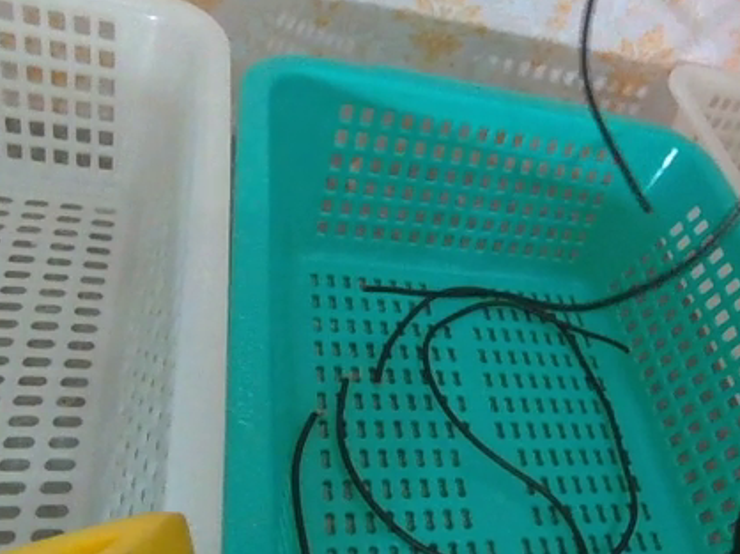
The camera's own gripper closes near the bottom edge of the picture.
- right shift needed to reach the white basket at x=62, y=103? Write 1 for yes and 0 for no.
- 0
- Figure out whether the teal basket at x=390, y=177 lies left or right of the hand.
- left
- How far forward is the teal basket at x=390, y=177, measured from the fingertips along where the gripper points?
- 293 mm
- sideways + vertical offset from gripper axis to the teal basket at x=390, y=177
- 38 mm left; 39 mm down
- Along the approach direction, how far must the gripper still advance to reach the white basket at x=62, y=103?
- 271 mm
